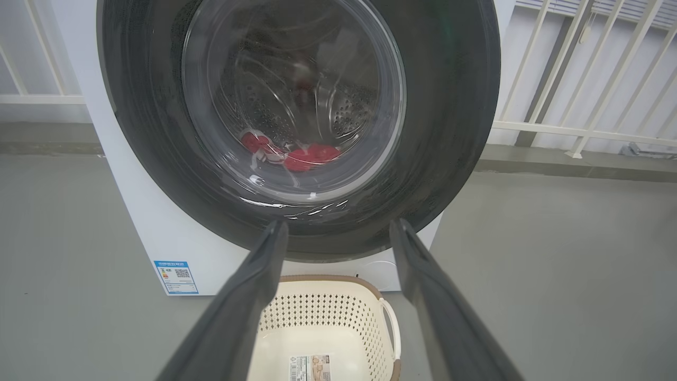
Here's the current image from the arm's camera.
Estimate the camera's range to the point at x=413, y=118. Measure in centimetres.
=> ~36.8 cm
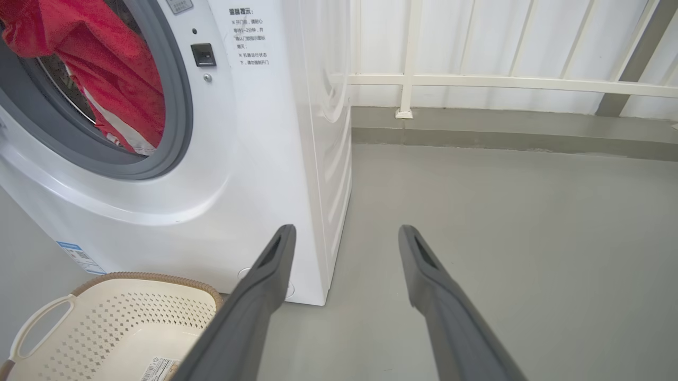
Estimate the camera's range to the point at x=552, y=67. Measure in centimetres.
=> ~94.5 cm
